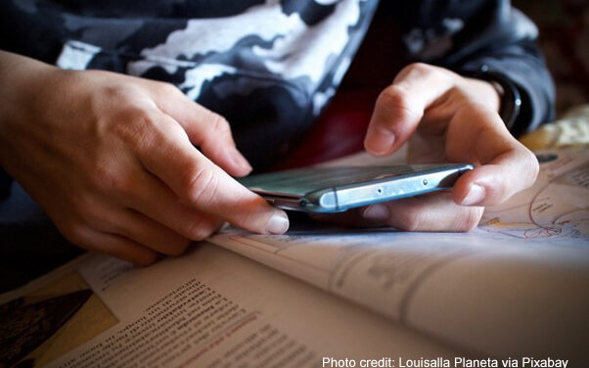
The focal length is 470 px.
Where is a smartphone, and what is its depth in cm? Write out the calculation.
Location: (350, 185)
Edges: (245, 185), (472, 167)
Span in pixels = sqrt((472 - 245)^2 + (185 - 167)^2) = 228 px
Real span ≈ 10.8 cm
Distance from the camera = focal length * real span / span in pixels = 470 * 10.8 / 228 = 22.3 cm
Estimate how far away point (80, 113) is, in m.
0.29
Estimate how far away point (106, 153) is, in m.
0.28
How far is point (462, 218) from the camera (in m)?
0.26
